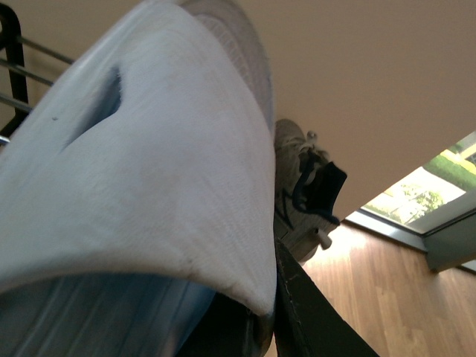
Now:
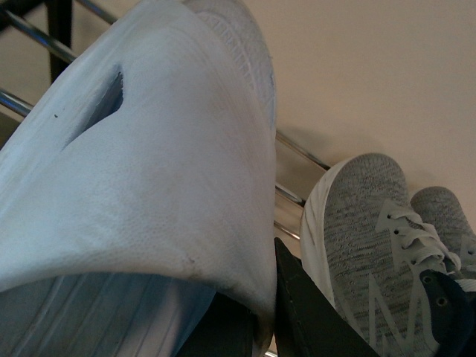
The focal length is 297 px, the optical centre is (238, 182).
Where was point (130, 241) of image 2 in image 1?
moved
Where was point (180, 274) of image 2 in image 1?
on the gripper
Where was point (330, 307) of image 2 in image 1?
on the gripper
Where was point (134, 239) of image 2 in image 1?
moved
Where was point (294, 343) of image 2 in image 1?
on the gripper
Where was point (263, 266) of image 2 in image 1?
on the gripper
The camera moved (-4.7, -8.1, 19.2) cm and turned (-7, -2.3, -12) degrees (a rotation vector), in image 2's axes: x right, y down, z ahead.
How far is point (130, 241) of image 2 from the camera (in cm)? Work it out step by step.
Same point in image 1: it moved, so can't triangulate
Depth by eye ≈ 5.4 cm
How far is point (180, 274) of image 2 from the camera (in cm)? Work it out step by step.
Same point in image 1: it moves with the camera, so can't triangulate
Depth by eye ≈ 5.7 cm
